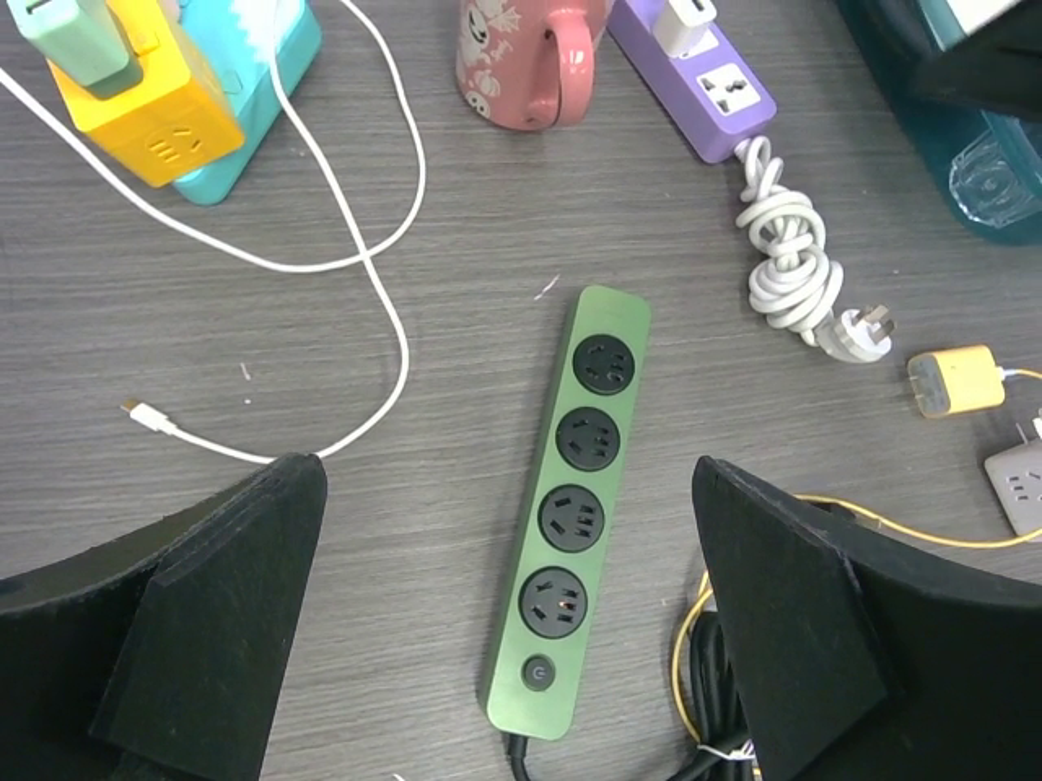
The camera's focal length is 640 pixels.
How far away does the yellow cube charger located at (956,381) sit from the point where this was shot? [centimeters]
40.4 cm.
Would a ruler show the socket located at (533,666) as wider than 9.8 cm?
No.
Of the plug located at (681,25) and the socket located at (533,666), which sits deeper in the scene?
The plug.
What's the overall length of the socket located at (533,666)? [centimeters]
24.5 cm.
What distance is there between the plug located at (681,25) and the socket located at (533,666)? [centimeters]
38.7 cm.
